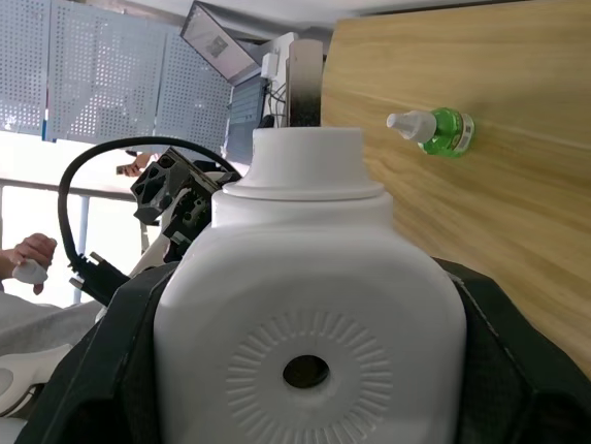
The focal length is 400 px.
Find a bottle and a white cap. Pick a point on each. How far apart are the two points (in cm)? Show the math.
Bottle: at (442, 131), depth ≈ 36.4 cm
White cap: at (418, 125), depth ≈ 35.9 cm
Offset in the image plane ≈ 2.5 cm
Depth offset = 36.4 - 35.9 = 0.5 cm
Total distance = √(offset in the image plane² + depth offset²) = √(2.5² + 0.5²) = 2.5 cm
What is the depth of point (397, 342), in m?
0.07
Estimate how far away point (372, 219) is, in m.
0.07
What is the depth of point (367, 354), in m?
0.07
